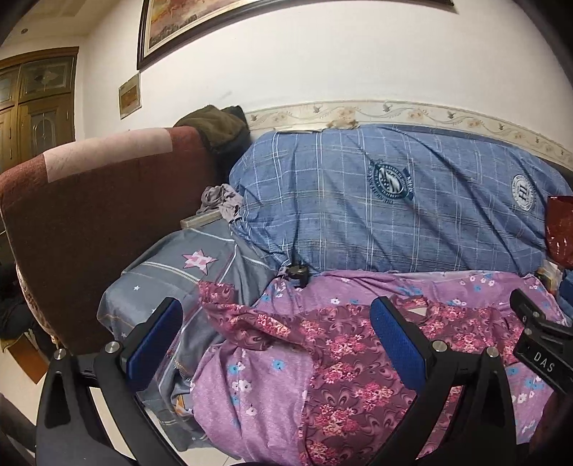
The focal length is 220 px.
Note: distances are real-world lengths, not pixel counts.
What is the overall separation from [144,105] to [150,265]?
121.5 centimetres

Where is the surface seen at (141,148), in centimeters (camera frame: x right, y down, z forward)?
(-40.8, -24.2, 49.7)

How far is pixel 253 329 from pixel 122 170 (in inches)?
20.02

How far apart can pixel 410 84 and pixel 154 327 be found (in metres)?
1.055

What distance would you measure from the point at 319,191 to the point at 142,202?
0.526m

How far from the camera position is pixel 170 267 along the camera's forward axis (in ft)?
1.611

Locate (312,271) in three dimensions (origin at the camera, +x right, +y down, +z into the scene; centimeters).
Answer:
(8.2, 12.0, 67.7)

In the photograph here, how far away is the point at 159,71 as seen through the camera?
93.9 cm

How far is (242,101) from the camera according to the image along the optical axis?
0.904 m

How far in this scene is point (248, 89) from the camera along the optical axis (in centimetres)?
87.3

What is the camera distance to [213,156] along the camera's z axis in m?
0.808

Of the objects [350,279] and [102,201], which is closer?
[102,201]

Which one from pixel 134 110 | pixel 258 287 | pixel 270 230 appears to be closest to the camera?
pixel 258 287

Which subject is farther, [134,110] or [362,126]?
[134,110]

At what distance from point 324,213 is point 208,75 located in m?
0.941

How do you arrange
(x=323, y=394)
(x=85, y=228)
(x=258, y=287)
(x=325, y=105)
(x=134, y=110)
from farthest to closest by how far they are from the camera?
(x=134, y=110)
(x=325, y=105)
(x=258, y=287)
(x=85, y=228)
(x=323, y=394)

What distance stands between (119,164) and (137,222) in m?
0.173

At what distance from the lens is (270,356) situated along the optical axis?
38.4 centimetres

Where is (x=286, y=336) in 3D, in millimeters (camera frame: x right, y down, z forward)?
(2, 172, 342)

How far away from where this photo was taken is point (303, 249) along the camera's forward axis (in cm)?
67.2

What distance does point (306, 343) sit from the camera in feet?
1.108

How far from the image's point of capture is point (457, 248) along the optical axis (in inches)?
20.52

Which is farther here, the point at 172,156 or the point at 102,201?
the point at 172,156
